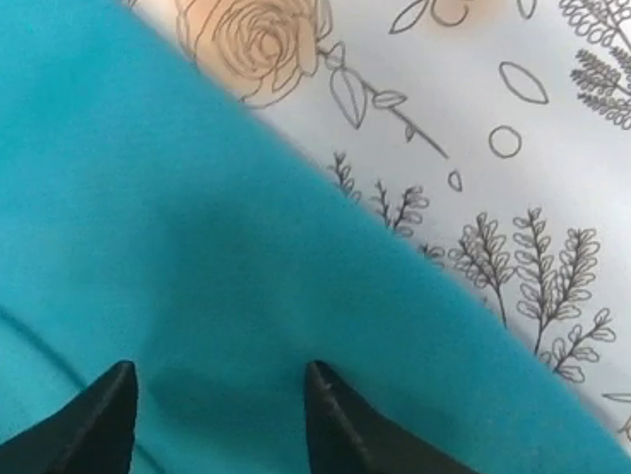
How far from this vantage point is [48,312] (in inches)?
5.87

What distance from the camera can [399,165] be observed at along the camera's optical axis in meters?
0.142

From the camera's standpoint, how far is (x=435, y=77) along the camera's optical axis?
0.138m

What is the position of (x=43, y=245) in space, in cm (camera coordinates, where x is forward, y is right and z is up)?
(14.5, -6.1, -0.2)

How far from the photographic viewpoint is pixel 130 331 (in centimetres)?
14.8

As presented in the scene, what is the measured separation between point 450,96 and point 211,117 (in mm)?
48

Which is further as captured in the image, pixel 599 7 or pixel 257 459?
pixel 257 459

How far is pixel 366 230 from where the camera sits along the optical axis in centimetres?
14.4

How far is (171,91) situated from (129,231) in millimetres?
31

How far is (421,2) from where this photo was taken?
0.443 ft

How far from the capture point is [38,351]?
151 millimetres

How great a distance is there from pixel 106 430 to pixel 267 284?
4.8 centimetres

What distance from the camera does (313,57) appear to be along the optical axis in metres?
0.139

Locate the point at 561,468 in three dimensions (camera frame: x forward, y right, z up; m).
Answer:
(0.146, 0.052, -0.049)

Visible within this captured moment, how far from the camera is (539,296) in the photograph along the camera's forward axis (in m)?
0.147

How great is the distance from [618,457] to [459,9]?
0.323 ft

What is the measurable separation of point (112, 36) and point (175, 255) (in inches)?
1.88

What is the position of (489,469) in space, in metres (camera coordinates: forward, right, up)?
(0.147, 0.037, -0.050)

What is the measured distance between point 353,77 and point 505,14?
0.030 m
